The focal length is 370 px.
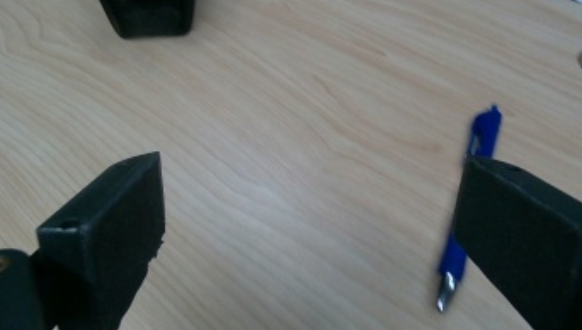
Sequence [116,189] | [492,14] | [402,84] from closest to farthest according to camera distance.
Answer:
[116,189] → [402,84] → [492,14]

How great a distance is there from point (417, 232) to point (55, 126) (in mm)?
226

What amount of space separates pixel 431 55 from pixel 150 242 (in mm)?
270

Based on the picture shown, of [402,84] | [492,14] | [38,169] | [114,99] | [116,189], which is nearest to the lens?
[116,189]

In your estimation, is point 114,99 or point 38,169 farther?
point 114,99

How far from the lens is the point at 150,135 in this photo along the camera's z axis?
226 millimetres

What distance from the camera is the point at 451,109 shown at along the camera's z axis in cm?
25.6

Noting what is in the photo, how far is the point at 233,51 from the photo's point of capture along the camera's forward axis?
0.279 metres

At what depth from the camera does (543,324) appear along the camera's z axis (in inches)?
2.87

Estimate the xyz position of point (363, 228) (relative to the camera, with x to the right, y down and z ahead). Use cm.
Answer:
(3.8, 3.4, 19.8)

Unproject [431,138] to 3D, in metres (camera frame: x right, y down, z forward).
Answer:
(0.089, -0.017, 0.238)

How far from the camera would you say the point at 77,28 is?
28.7 cm

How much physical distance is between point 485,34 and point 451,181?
6.43 inches

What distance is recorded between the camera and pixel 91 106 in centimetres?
23.7

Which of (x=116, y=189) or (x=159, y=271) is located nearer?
(x=116, y=189)

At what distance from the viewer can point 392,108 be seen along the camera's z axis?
0.831ft

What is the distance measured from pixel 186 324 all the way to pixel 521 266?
137 millimetres

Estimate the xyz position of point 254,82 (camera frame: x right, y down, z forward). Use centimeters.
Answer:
(-2.6, -5.9, 26.0)

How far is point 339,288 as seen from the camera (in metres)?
0.178

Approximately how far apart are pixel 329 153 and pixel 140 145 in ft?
0.377

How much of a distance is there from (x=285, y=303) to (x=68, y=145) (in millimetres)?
159

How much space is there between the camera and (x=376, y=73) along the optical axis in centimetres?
27.3

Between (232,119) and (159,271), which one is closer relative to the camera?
(159,271)
